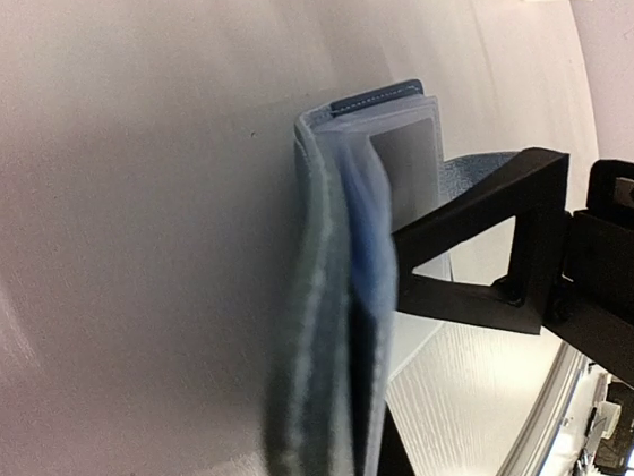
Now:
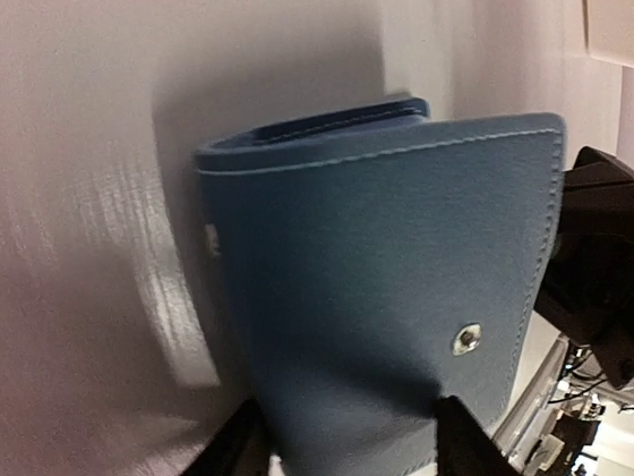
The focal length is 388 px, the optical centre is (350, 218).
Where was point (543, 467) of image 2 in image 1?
[606, 435]
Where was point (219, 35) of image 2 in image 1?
[105, 1]
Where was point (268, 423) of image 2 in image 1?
on the gripper
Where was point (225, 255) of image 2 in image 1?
moved
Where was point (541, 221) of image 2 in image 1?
moved
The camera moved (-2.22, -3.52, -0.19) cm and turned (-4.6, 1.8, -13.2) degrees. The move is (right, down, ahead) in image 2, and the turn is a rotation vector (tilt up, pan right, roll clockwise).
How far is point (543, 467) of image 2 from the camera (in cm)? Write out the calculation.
Same point in image 1: (606, 435)
Lens distortion: too large to triangulate
Depth by eye ≈ 72.7 cm
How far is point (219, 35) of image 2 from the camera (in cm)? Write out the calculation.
Same point in image 1: (105, 1)
Lens distortion: too large to triangulate
Depth by eye ≈ 6.5 cm
